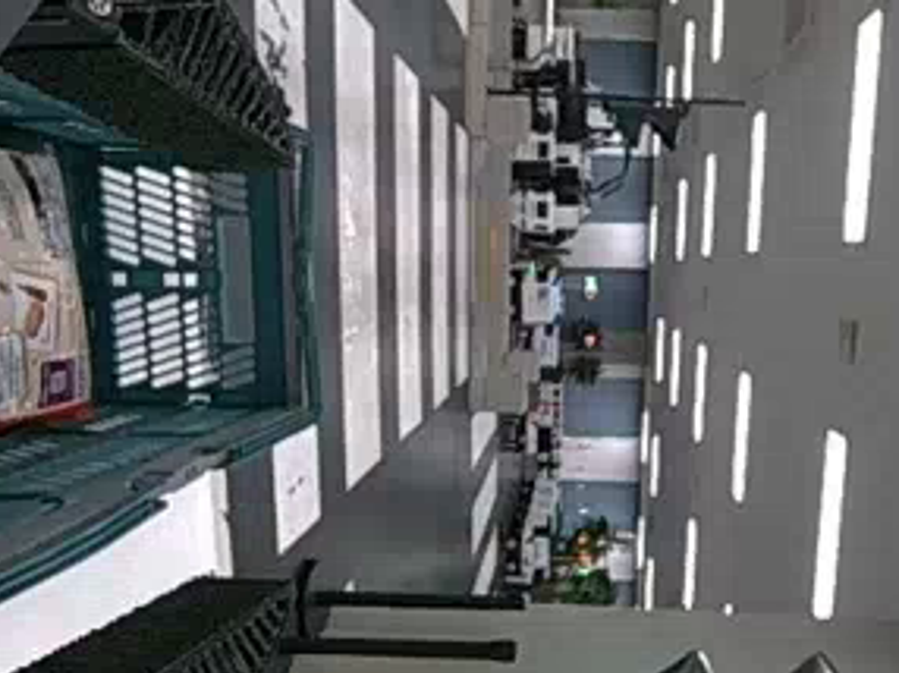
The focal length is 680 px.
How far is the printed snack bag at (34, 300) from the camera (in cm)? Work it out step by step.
Physical span ≈ 14.8 cm
Edges: (31, 154), (38, 418)
Span in pixels = √((38 - 31)² + (418 - 154)²) = 264 px
Distance from the camera = focal length · physical span / span in pixels = 680 · 14.8 / 264 = 38.1 cm
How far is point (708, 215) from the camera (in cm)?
842.4
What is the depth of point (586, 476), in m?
12.39
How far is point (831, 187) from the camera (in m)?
4.46
